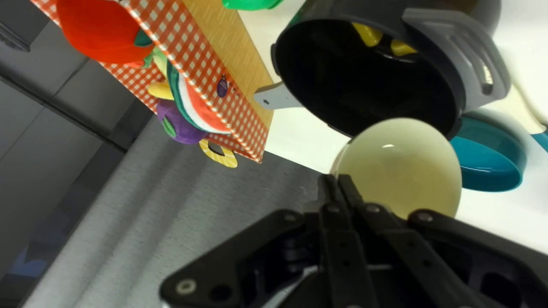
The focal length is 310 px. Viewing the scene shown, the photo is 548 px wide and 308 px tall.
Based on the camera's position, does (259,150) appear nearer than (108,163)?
Yes

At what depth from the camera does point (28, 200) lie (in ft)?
6.29

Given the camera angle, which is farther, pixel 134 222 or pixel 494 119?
pixel 134 222

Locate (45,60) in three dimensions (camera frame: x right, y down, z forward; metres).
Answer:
(-1.285, -0.523, 1.759)

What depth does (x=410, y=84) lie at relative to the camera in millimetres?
230

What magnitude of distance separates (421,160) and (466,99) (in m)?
0.04

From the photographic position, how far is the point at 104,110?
2.16 m

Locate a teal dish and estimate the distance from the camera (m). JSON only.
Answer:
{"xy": [492, 166], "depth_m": 0.317}

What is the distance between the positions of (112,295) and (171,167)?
1.723 ft

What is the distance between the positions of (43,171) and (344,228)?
233.4 cm

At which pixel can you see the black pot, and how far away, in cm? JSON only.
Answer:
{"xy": [342, 85], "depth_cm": 24.3}

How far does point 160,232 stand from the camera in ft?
3.97

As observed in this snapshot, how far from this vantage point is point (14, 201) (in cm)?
185.3

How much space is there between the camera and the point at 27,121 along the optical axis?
1778mm

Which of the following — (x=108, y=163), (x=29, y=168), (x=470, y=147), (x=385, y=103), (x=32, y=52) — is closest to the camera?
(x=385, y=103)

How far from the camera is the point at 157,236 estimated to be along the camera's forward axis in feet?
3.96

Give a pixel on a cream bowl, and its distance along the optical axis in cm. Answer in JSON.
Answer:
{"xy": [406, 166], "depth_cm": 18.4}

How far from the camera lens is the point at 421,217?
0.12 meters

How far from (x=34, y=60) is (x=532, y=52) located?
2165 millimetres

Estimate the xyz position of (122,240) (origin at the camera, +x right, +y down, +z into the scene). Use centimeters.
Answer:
(-59.9, 33.7, 123.3)
